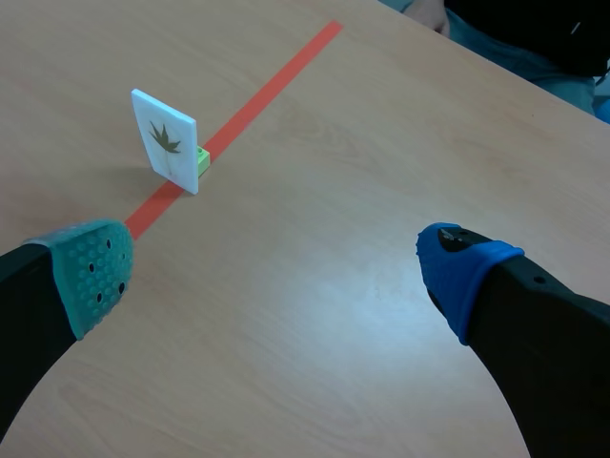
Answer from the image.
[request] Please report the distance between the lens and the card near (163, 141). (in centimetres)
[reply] The card near (163, 141) sits about 31.0 cm away.
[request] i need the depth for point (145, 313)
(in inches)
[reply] It's about 11.8 in away.
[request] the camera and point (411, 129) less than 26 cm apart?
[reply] no
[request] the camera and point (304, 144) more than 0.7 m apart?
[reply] no
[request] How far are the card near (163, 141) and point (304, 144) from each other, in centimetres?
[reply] About 15.3 cm, straight-line.
